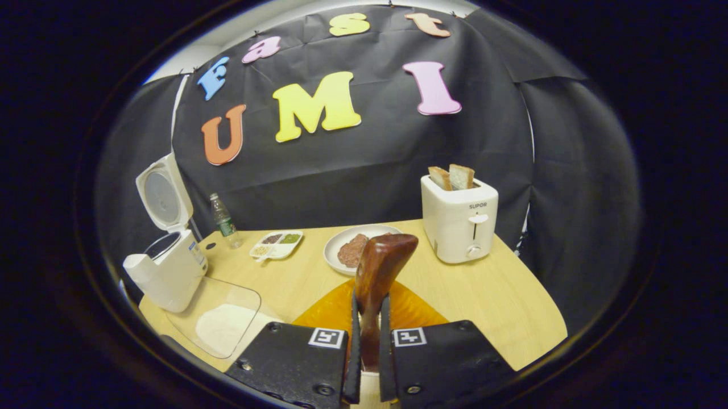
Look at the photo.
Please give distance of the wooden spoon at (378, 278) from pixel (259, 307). 0.341 m
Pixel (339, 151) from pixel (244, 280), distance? 0.563 m
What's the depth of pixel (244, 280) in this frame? 0.347 m
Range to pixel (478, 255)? 0.310 m
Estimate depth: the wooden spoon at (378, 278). 0.089 m
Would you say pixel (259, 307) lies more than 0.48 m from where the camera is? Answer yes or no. no
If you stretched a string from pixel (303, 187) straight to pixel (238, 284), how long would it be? 0.475 m
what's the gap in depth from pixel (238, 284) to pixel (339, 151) 0.297 m
